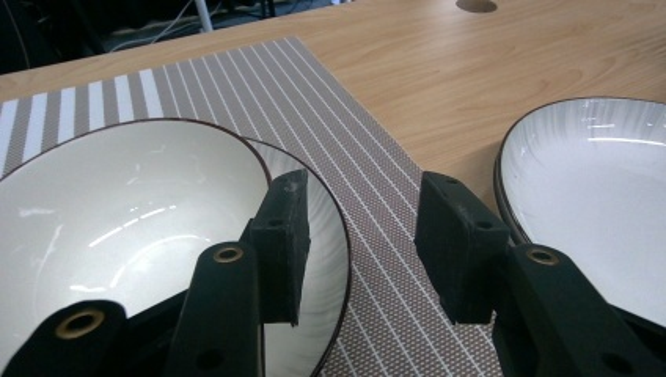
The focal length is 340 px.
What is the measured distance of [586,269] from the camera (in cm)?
17.1

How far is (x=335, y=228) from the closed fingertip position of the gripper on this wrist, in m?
0.061

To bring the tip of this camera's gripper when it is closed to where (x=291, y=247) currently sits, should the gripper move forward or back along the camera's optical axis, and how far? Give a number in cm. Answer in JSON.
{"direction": "back", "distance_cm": 3.5}

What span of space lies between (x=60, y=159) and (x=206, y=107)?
0.153 metres

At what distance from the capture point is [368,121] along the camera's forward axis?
272 mm

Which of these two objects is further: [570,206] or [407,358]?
[570,206]

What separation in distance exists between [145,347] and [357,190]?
0.170 meters

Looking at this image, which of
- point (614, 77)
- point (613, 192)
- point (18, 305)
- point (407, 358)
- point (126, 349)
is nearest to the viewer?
point (126, 349)

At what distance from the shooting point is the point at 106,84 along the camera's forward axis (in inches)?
12.47

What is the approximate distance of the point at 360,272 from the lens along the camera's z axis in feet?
0.608

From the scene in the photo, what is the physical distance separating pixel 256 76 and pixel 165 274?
211mm

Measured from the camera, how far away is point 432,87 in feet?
0.996

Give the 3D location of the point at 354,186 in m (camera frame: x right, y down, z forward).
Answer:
(0.014, -0.002, 0.226)

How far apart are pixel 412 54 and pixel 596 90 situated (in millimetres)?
166

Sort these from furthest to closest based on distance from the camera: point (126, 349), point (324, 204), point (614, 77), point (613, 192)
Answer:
1. point (614, 77)
2. point (613, 192)
3. point (324, 204)
4. point (126, 349)

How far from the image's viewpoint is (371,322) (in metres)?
0.168

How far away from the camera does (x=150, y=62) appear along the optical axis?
34.3 centimetres

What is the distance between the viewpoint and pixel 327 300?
155 millimetres

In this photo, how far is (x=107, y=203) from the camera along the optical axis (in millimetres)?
158

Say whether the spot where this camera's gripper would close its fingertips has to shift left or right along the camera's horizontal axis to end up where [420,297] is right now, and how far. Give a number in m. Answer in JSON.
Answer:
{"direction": "right", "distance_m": 0.035}

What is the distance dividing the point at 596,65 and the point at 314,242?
331mm

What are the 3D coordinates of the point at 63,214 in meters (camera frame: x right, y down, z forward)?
(-0.117, 0.011, 0.147)

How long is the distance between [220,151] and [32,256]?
0.084 m

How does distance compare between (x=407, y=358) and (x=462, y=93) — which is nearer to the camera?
(x=407, y=358)

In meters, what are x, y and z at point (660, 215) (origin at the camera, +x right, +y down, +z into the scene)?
(0.189, 0.015, 0.196)

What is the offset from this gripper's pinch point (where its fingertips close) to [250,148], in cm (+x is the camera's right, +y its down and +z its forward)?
(-4.4, -2.5, 3.1)

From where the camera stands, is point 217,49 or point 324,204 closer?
point 324,204
